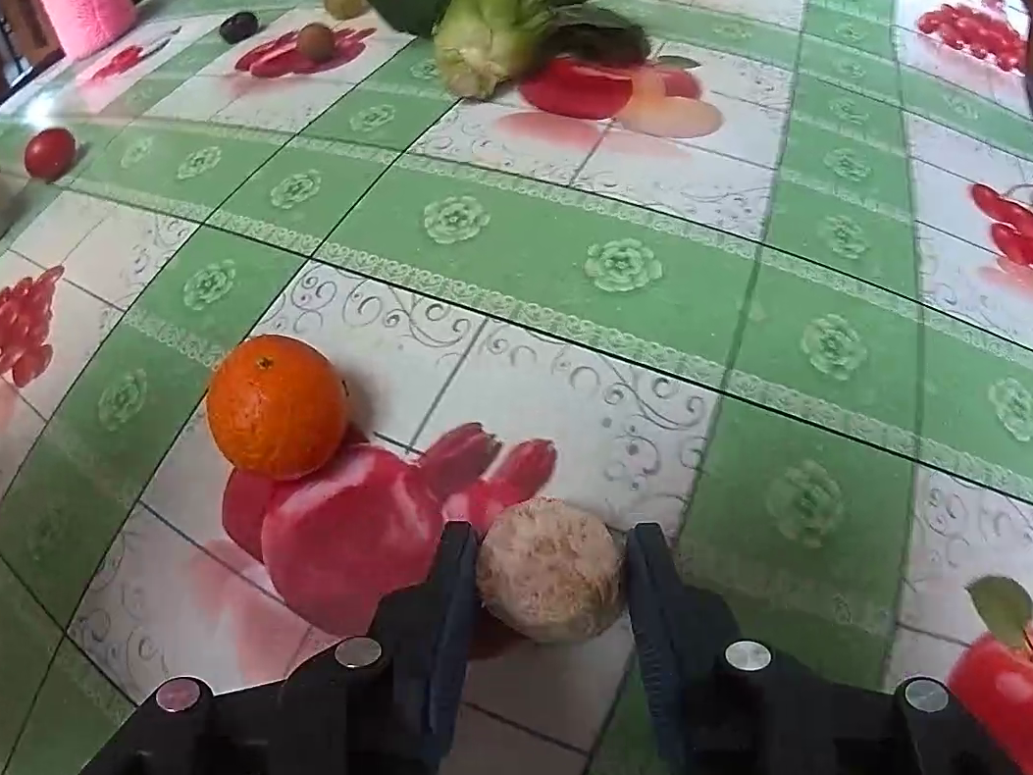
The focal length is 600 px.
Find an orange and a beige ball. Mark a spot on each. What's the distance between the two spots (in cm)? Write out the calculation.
Orange: pixel (277, 404), depth ≈ 12.5 cm
Beige ball: pixel (548, 571), depth ≈ 11.2 cm
Offset in the image plane ≈ 6.8 cm
Depth offset = 12.5 − 11.2 = 1.3 cm
Total distance = √(offset in the image plane² + depth offset²) = √(6.8² + 1.3²) = 6.9 cm
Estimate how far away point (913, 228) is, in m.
0.189
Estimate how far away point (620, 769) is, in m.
0.104
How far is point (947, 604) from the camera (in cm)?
11.6
